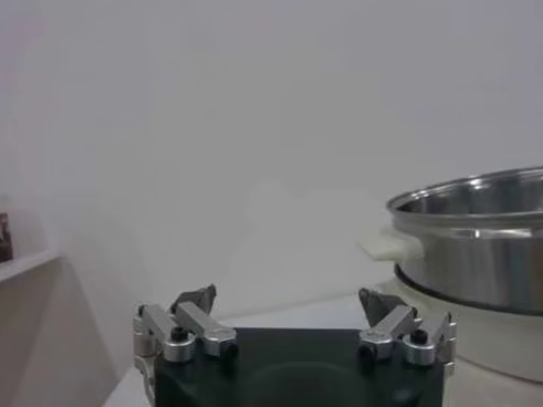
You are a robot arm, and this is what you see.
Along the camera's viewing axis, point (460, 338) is 0.303 m out.
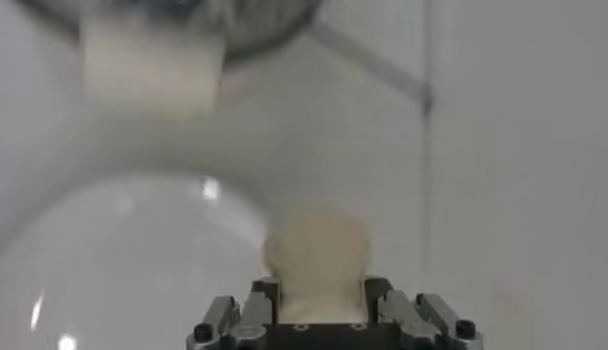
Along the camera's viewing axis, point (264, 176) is 0.467 m out.
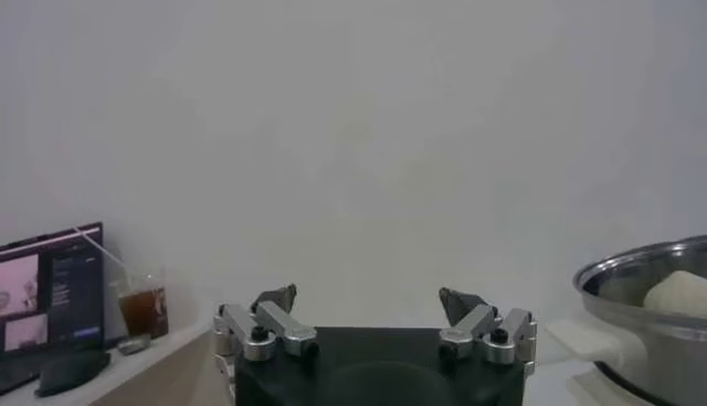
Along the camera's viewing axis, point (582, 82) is 0.631 m out.
